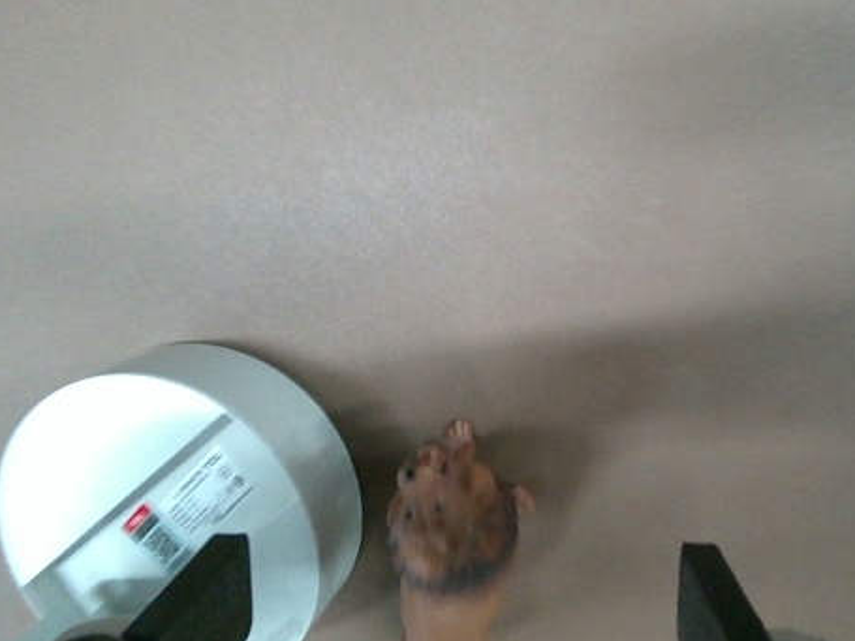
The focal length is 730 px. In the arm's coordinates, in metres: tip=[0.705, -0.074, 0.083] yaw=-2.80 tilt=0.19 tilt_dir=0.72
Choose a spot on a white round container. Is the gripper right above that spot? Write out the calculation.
White round container: at (168, 508)
Spot straight below the gripper: (483, 545)
Gap right in the picture ≈ -0.118 m
Gap up in the picture ≈ -0.016 m (measured parallel to the ground, though from here the point appears above the landing spot)
Picture right, in the arm's axes = (cos(yaw), sin(yaw)) = (cos(-2.80), sin(-2.80)) = (-0.942, -0.335)
Picture up, in the arm's axes = (-sin(yaw), cos(yaw)) = (0.335, -0.942)
Move = gap right × picture right + gap up × picture up = -0.118 × (-0.942, -0.335) + (-0.016) × (0.335, -0.942) = (0.106, 0.055) m
Target = tip + move = (0.705, -0.074) + (0.106, 0.055) = (0.811, -0.019) m
Distance to move = √(0.106² + 0.055²) = 0.119 m
Lined up (within 0.02 m)? 0.119 ≥ 0.02, so no
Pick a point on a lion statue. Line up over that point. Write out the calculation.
Lion statue: at (450, 574)
Spot straight below the gripper: (483, 545)
Gap right in the picture ≈ -0.007 m
Gap up in the picture ≈ -0.005 m
Picture right, in the arm's axes = (cos(yaw), sin(yaw)) = (cos(-2.80), sin(-2.80)) = (-0.942, -0.335)
Picture up, in the arm's axes = (-sin(yaw), cos(yaw)) = (0.335, -0.942)
Move = gap right × picture right + gap up × picture up = -0.007 × (-0.942, -0.335) + (-0.005) × (0.335, -0.942) = (0.005, 0.007) m
Target = tip + move = (0.705, -0.074) + (0.005, 0.007) = (0.710, -0.067) m
Distance to move = √(0.005² + 0.007²) = 0.009 m
Already lined up (within 0.02 m)? 0.009 < 0.02, so yes
